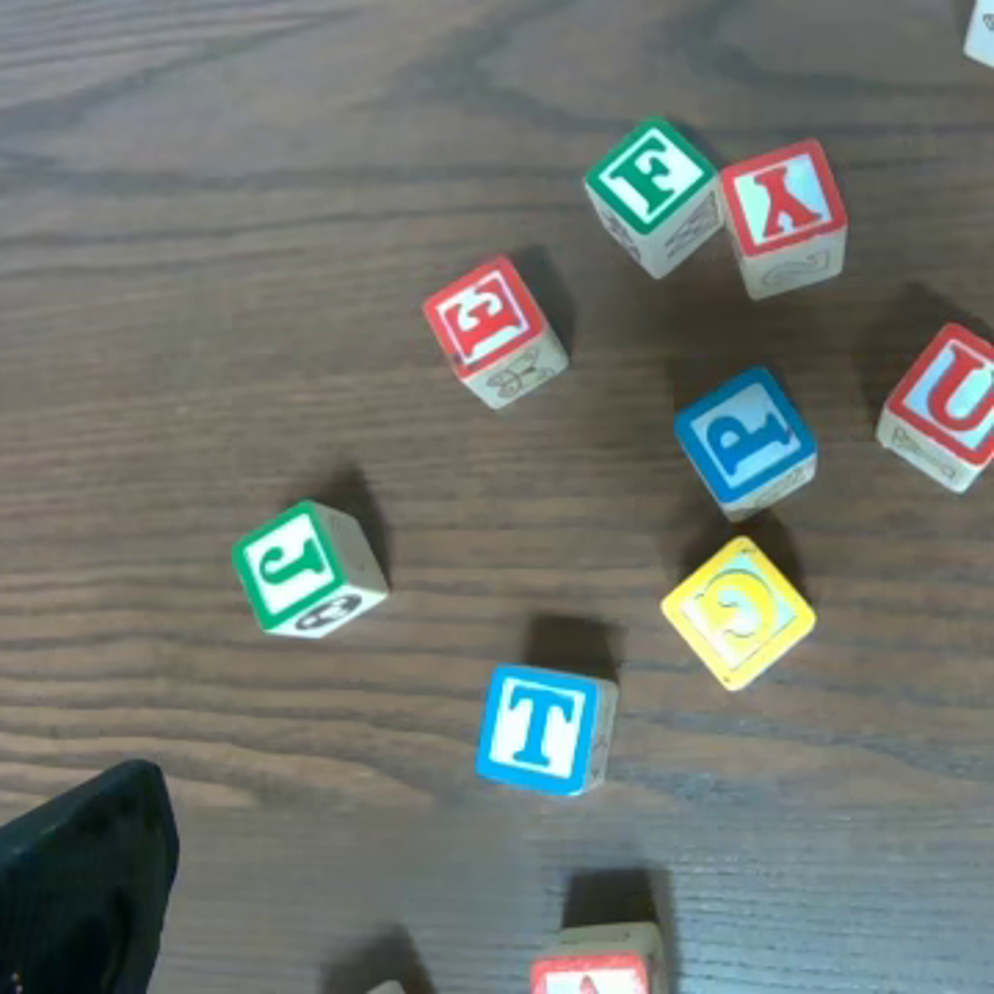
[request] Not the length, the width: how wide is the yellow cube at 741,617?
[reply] 29 millimetres
